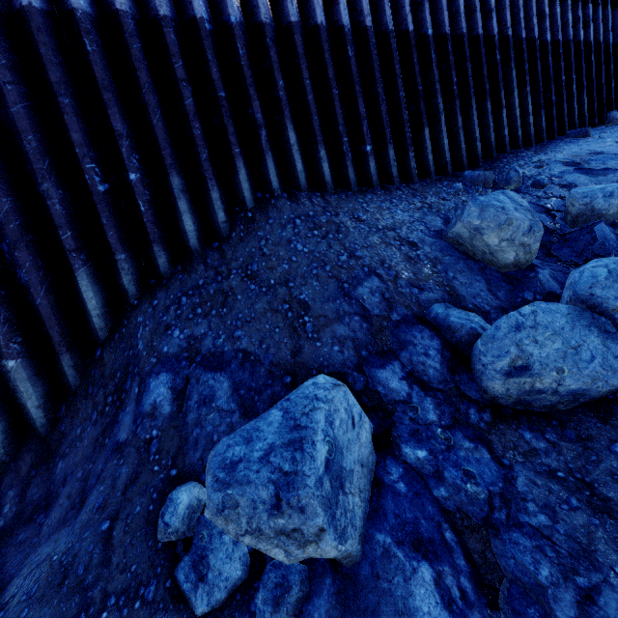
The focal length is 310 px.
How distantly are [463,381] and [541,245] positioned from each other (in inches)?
120

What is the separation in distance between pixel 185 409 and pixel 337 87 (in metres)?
5.72

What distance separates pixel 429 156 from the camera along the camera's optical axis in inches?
250

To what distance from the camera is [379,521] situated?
85.4 inches

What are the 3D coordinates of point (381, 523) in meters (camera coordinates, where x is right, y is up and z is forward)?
(0.51, -1.50, 2.15)

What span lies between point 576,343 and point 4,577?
579cm

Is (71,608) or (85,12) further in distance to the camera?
(85,12)

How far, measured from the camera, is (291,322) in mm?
3762

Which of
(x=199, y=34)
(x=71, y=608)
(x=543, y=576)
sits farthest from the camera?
(x=199, y=34)

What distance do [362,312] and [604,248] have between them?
3.45m

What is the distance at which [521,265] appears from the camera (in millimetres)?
3881

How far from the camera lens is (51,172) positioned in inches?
154

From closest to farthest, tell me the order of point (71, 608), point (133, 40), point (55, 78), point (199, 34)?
point (71, 608)
point (55, 78)
point (133, 40)
point (199, 34)

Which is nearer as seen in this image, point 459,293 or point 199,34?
point 459,293

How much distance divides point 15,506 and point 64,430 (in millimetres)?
870

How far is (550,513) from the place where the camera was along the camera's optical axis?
2.24 metres

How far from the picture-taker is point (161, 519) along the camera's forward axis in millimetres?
2377

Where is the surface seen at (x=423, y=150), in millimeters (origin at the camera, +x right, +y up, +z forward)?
(2351, 3263, 6348)

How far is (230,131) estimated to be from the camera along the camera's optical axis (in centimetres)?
471

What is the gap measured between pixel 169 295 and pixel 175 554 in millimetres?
2936

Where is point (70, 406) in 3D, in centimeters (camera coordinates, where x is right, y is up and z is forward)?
(-316, -128, 409)

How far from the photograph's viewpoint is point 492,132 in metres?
7.07

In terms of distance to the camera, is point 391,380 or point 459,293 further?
point 459,293
